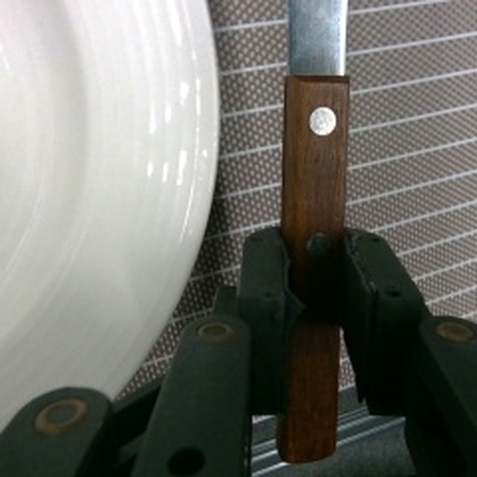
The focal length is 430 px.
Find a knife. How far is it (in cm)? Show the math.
Pixel: (315, 82)
Endpoints: (282, 230), (342, 232)
Apparent size = sqrt((342 - 282)^2 + (232 - 230)^2) = 60 px
Physical size: about 1.3 cm
Distance = focal length * physical size / apparent size = 430 * 1.3 / 60 = 9.3 cm
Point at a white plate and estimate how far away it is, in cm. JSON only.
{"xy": [38, 104], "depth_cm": 10.7}
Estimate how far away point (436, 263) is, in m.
0.177
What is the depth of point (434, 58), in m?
0.155
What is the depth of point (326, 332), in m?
0.098
